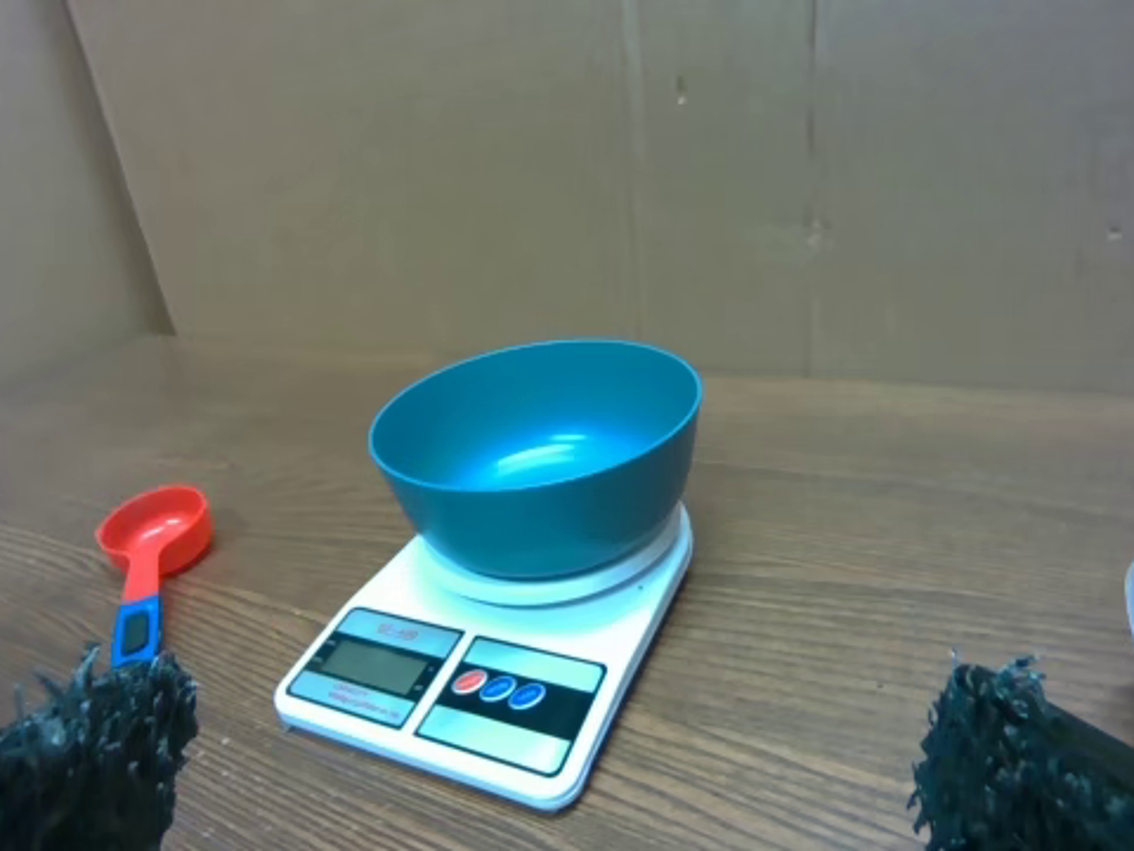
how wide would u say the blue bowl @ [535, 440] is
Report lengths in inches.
About 6.1 in.
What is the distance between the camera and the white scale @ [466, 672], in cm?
The depth is 34.1 cm.
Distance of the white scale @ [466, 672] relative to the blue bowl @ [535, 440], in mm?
About 163 mm apart.
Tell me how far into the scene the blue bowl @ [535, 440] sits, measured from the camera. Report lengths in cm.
That's 46.7 cm.
